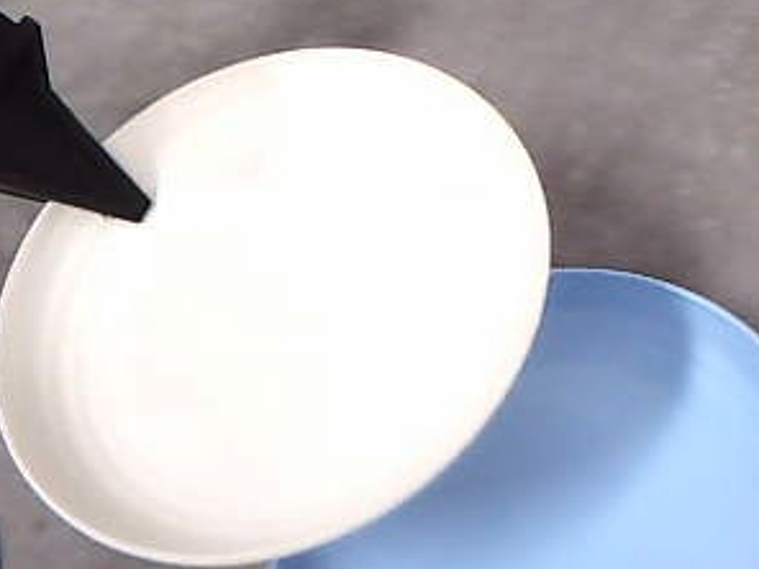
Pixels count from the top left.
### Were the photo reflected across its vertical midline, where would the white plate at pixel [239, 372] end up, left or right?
right

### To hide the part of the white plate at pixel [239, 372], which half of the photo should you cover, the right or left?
left

